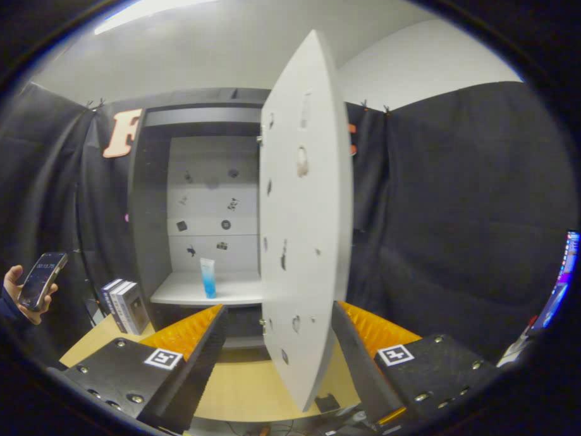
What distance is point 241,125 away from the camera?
23.42 inches

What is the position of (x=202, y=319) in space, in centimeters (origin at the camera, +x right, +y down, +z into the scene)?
(-5.7, 7.7, 11.2)

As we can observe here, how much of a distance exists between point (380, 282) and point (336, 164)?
1.108 metres

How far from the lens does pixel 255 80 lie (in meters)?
1.085

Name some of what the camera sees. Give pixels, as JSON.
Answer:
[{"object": "phone", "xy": [42, 280]}]

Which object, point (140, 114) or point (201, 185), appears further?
point (201, 185)

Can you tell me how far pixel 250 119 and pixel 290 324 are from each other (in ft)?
1.999

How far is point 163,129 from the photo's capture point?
0.516 metres

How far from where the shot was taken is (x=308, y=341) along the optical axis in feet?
0.740

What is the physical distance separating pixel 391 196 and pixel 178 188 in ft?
3.436

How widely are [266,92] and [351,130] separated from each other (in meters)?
0.526

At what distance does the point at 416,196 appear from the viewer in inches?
35.75

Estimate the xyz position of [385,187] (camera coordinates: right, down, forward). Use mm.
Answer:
(532, -197, 1061)

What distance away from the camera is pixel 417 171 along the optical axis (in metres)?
0.895

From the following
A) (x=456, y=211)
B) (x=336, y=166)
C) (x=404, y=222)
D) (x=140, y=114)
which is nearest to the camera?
(x=336, y=166)

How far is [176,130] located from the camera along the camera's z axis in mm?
556

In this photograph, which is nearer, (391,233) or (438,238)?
(438,238)

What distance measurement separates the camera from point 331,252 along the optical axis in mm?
187
